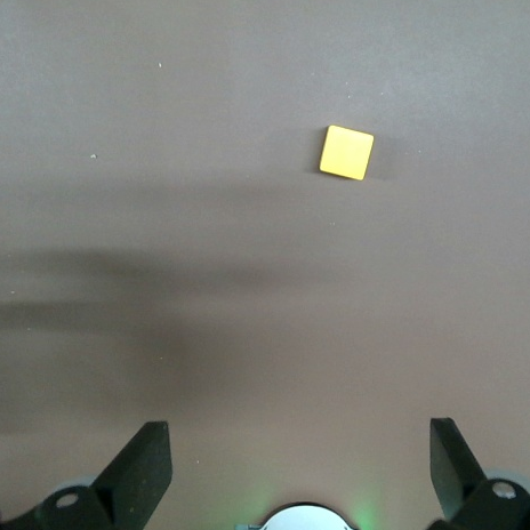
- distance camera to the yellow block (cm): 48.7
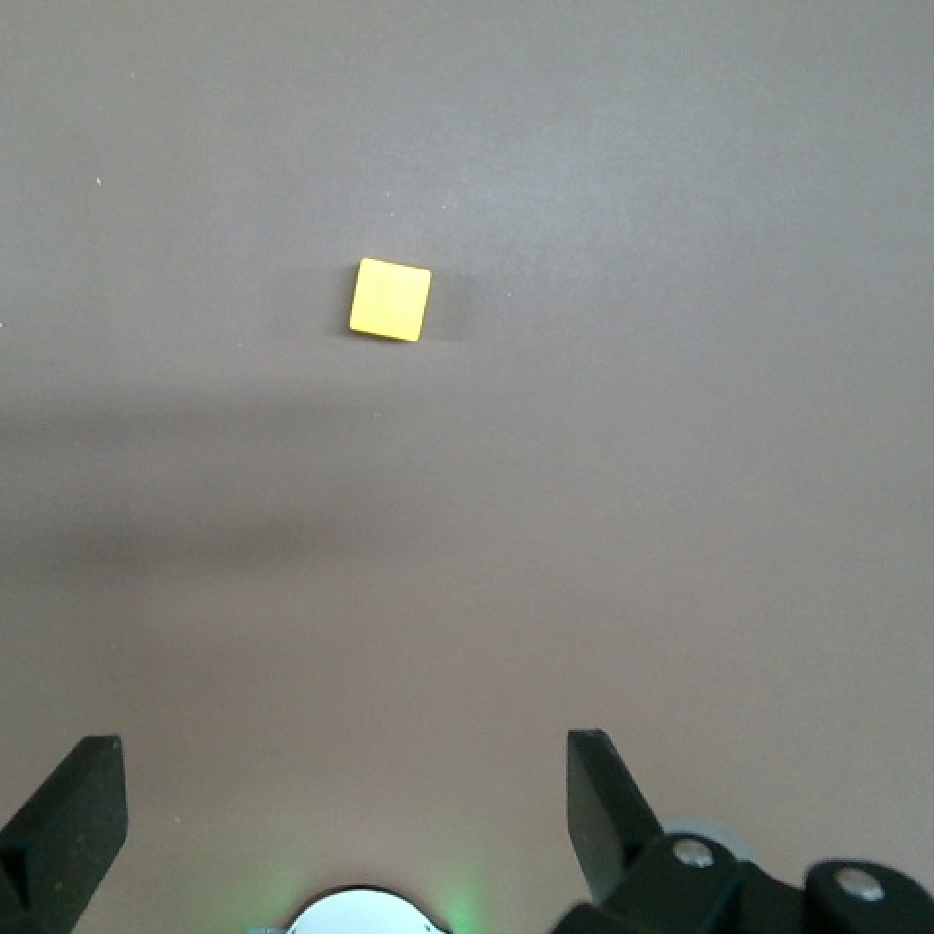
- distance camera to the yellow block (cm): 53.0
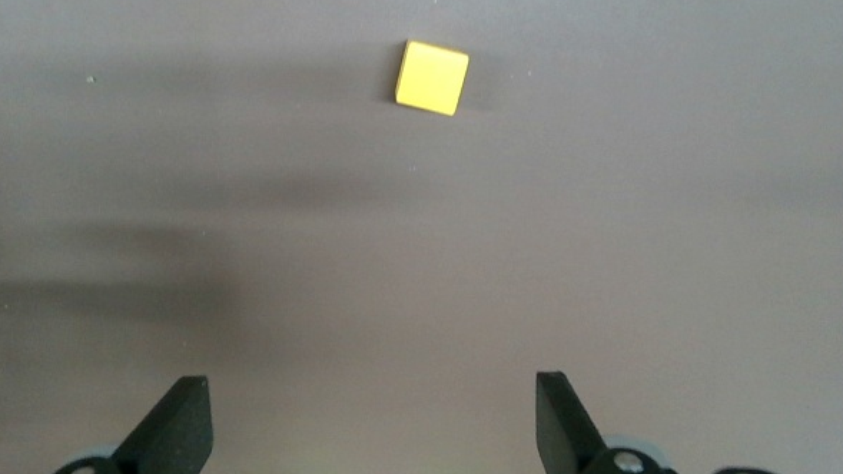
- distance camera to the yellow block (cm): 44.9
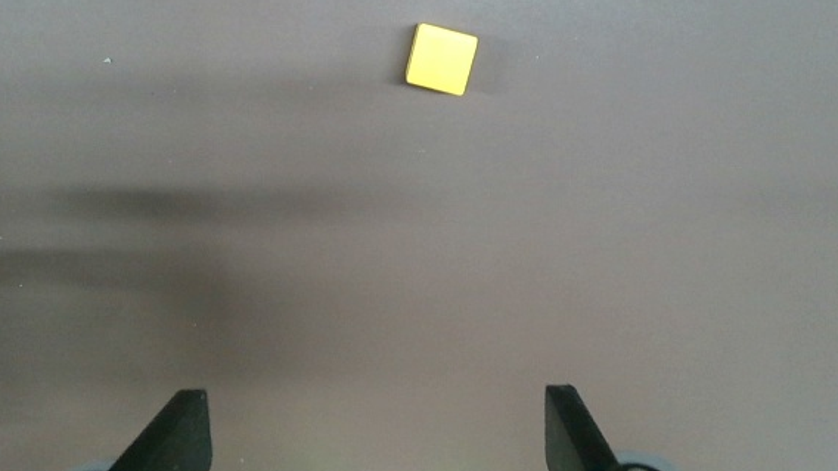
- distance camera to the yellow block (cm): 47.5
